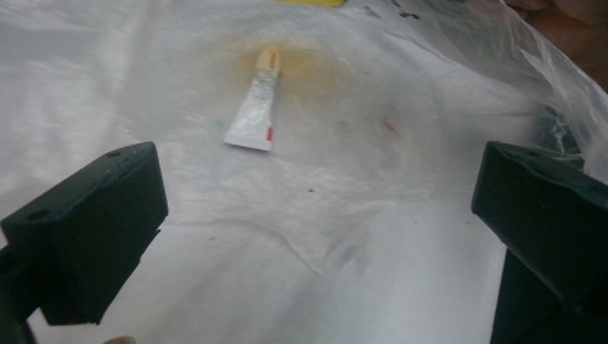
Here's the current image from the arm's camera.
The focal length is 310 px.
Depth reading at the point at (108, 59)?
Options: 0.252m | 0.392m | 0.162m
0.252m
So how far away from us is the small white tube near (255, 109) in this picture?
Options: 0.246m | 0.131m
0.246m
Between the point at (32, 159) and the point at (466, 218), which is further from where the shot was taken?
Options: the point at (32, 159) | the point at (466, 218)
the point at (466, 218)
What's the distance from my viewpoint to the point at (45, 101)?
Options: 0.366m | 0.217m | 1.042m | 0.618m
0.217m
Let me check the distance from the point at (135, 40) to the small white tube near (255, 109).
Options: 0.134m | 0.257m | 0.037m | 0.070m
0.134m
depth of the point at (200, 60)
Options: 0.173m | 0.721m | 0.448m | 0.279m
0.279m
What's the range from the camera to the point at (135, 40)?
Options: 0.275m | 0.176m
0.275m
